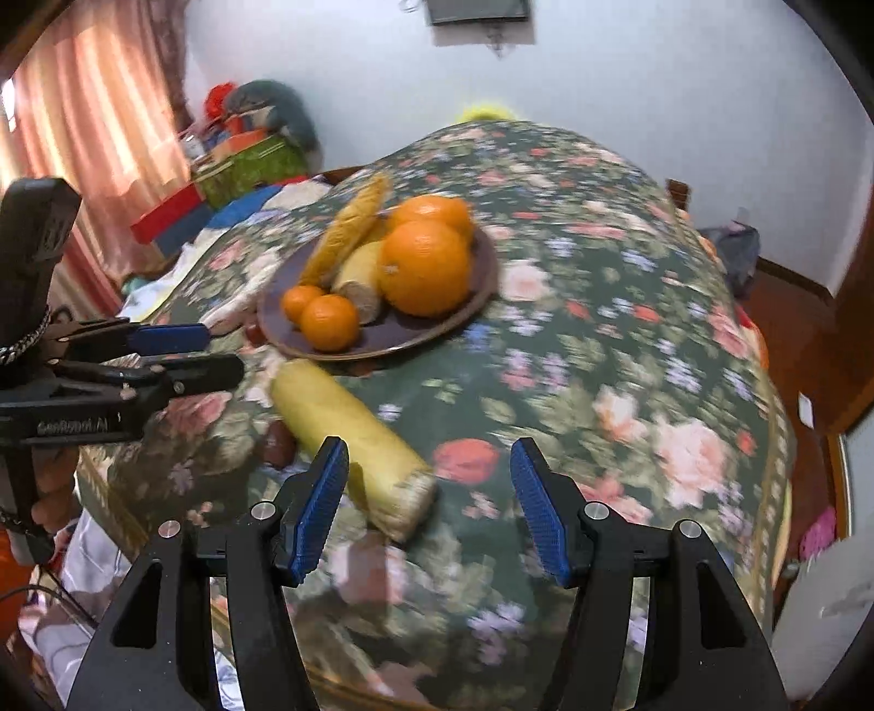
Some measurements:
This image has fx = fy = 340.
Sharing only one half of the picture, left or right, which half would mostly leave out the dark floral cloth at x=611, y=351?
left

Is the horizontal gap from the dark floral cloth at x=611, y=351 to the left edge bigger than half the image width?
yes

